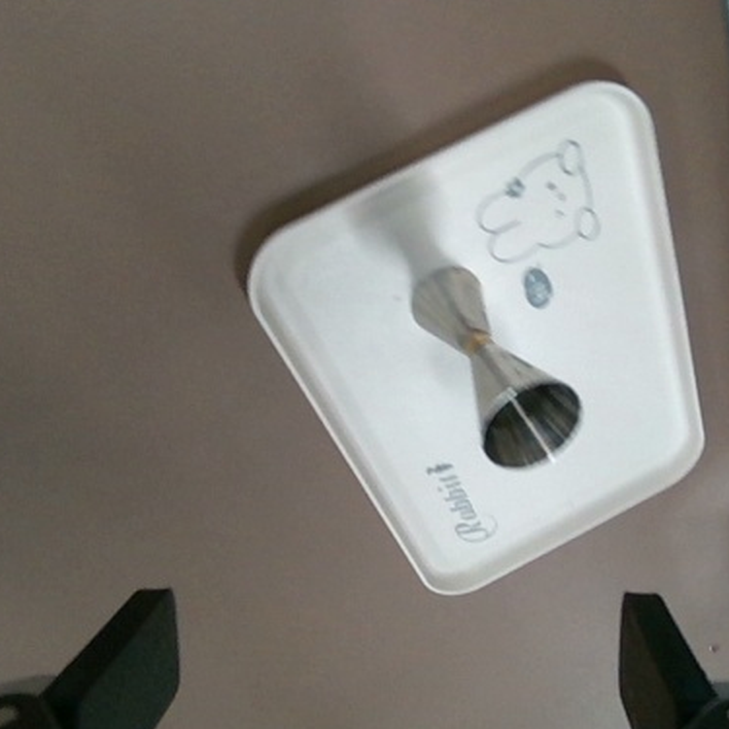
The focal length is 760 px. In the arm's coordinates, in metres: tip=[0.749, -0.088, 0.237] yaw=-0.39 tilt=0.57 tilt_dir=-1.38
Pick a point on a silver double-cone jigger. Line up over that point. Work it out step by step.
Silver double-cone jigger: pixel (527, 411)
Going straight down, the gripper lands at: (251, 234)
Offset right in the picture ≈ 0.092 m
Offset up in the picture ≈ -0.051 m
Picture right, in the arm's axes = (cos(yaw), sin(yaw)) = (cos(-0.39), sin(-0.39)) = (0.925, -0.380)
Picture up, in the arm's axes = (-sin(yaw), cos(yaw)) = (0.380, 0.925)
Move = offset right × picture right + offset up × picture up = 0.092 × (0.925, -0.380) + (-0.051) × (0.380, 0.925) = (0.066, -0.082) m
New position = tip + move = (0.749, -0.088) + (0.066, -0.082) = (0.815, -0.170) m
Length of the move = √(0.066² + (-0.082)²) = 0.105 m
Lined up before moving (within 0.02 m)? 0.105 ≥ 0.02, so no
